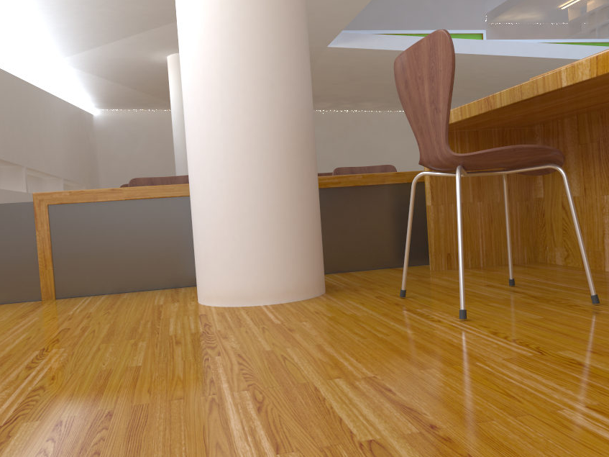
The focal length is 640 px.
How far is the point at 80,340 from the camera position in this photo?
5.27ft

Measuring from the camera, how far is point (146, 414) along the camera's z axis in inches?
38.1

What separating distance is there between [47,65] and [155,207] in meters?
7.30

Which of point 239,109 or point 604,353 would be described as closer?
point 604,353

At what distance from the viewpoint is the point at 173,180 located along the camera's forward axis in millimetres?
3441

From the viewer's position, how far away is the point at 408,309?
1706 mm

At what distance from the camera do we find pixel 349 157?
13.9 metres

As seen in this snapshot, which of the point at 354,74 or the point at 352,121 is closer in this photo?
the point at 354,74

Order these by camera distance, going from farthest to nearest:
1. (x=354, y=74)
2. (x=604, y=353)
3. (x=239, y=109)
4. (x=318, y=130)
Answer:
(x=318, y=130) > (x=354, y=74) > (x=239, y=109) > (x=604, y=353)

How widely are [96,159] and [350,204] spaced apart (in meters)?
11.0

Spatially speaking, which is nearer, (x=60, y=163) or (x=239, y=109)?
(x=239, y=109)

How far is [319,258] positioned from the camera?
6.83 feet

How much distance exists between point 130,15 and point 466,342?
6.89 m

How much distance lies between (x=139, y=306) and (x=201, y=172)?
0.50 m

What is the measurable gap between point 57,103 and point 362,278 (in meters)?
7.38

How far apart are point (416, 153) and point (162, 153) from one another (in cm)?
552

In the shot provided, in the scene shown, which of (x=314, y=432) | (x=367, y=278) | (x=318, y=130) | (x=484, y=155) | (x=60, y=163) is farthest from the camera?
(x=318, y=130)

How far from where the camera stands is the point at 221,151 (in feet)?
6.39

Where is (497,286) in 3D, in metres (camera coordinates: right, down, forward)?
(0.61, 0.18, 1.99)

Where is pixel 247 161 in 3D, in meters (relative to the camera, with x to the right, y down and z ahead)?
(-0.17, -0.20, 1.93)

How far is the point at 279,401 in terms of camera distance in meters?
0.98

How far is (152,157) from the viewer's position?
1312 cm

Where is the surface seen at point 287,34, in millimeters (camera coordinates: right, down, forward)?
(-53, -600, 1974)
